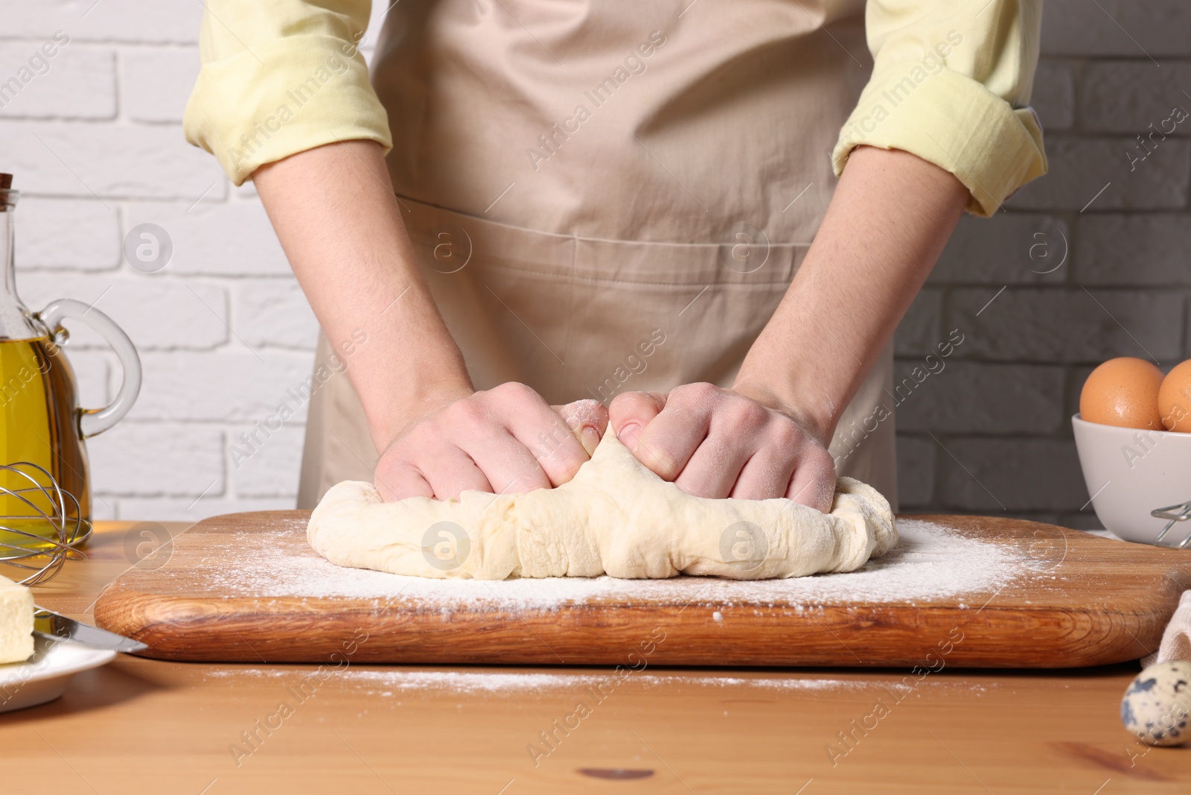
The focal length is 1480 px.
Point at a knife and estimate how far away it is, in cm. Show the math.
Position in the image: (81, 632)
Edges: (33, 619), (148, 647)
Size in the image = √((148 - 33)² + (647 - 619)²) = 118 px
Real size ≈ 4.9 cm
Distance from the camera = focal length × real size / size in the image = 1480 × 4.9 / 118 = 61.5 cm
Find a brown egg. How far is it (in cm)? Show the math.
Position in the image: (1122, 395)
Edges: (1079, 397), (1157, 391)
Size in the image = √((1157 - 1079)² + (397 - 391)²) = 78 px
Real size ≈ 4.6 cm
Distance from the camera = focal length × real size / size in the image = 1480 × 4.6 / 78 = 87.3 cm
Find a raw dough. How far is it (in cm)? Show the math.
Position in the image: (598, 528)
Edges: (307, 528), (893, 528)
Size in the image = 893 - 307 = 586 px
Real size ≈ 28.0 cm
Distance from the camera = focal length × real size / size in the image = 1480 × 28.0 / 586 = 70.7 cm
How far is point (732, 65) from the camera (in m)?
0.910
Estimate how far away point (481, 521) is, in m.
0.698
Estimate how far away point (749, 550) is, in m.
0.699
